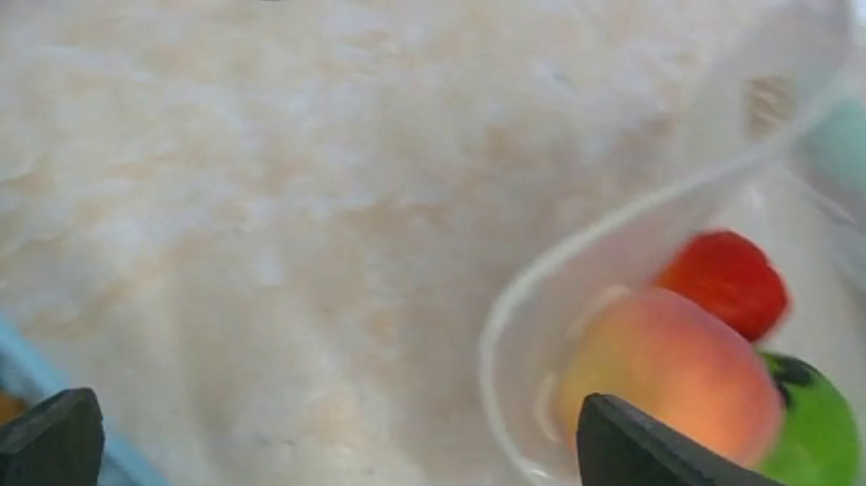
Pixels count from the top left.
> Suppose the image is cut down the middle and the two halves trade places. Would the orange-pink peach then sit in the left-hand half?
yes
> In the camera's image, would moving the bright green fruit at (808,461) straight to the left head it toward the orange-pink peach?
yes
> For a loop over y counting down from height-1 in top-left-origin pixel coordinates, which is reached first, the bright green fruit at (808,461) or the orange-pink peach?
the bright green fruit
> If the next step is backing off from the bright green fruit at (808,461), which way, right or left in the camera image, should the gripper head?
left
